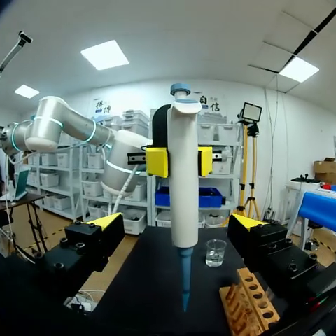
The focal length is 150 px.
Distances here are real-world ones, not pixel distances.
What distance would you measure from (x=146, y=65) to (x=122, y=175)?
7.612 feet

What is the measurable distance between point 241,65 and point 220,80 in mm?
611

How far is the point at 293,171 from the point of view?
2124 millimetres

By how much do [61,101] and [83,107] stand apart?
2.873m

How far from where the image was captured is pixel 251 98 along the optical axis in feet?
7.202

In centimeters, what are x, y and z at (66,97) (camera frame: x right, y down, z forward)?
(-250.5, -168.8, 266.6)

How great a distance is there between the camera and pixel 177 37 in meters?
1.278

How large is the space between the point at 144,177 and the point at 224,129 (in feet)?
4.534

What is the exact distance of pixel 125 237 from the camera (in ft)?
6.188

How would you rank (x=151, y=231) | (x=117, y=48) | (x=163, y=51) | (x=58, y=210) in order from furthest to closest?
1. (x=58, y=210)
2. (x=163, y=51)
3. (x=117, y=48)
4. (x=151, y=231)

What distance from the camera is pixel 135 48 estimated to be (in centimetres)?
149.9

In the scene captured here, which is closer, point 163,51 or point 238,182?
point 163,51

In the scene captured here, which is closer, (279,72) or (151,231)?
(151,231)

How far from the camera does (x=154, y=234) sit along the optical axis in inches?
25.65

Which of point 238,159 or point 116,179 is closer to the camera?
point 116,179

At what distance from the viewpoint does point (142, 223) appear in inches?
73.74

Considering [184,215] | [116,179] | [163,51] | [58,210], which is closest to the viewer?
[184,215]

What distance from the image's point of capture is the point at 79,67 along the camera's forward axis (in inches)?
68.25

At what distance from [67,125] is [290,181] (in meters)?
2.773

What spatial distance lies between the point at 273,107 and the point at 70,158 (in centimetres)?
374.0

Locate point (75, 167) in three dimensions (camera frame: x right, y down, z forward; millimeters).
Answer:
(-1638, -7, 2237)

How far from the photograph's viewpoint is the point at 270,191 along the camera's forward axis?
7.099 feet

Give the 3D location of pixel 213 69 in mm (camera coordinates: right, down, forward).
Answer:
(730, -1615, 1949)
